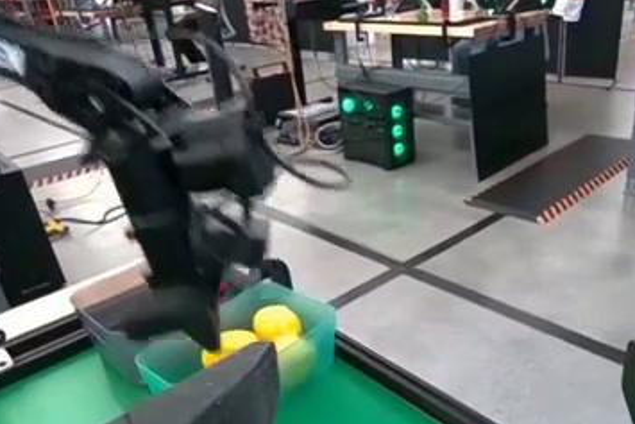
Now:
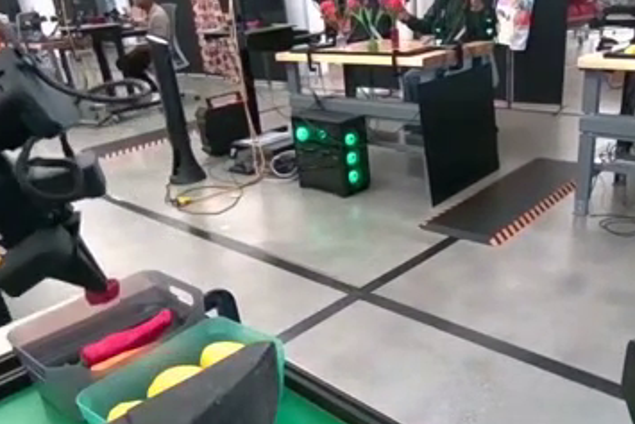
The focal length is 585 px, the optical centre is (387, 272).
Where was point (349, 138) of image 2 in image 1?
[395, 110]
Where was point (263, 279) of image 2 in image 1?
[307, 251]
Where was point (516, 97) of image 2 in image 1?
[567, 71]
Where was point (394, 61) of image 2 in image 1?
[444, 32]
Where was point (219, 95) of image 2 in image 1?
[265, 65]
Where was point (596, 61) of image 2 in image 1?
out of view
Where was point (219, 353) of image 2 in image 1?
[270, 319]
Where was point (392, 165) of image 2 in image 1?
[438, 139]
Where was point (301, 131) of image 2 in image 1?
[347, 102]
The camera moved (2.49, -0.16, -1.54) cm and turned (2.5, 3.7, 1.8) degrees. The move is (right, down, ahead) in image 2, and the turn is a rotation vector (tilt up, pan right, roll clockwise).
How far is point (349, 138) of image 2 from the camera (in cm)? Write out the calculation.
Same point in image 1: (395, 110)
Lens distortion: small
Without the rotation = (395, 110) rotated by (-2.5, -3.7, -1.8) degrees = (353, 137)
Shift in x = 353 - 349 = 4 px, too small to triangulate
Depth by eye ~ 377.6 cm
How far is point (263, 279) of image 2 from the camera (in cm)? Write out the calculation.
Same point in image 1: (307, 251)
Lens distortion: small
Without the rotation = (307, 251) rotated by (-2.5, -3.7, -1.8) degrees = (268, 280)
Shift in x = 268 - 263 = 5 px, too small to triangulate
Depth by eye ~ 288.4 cm
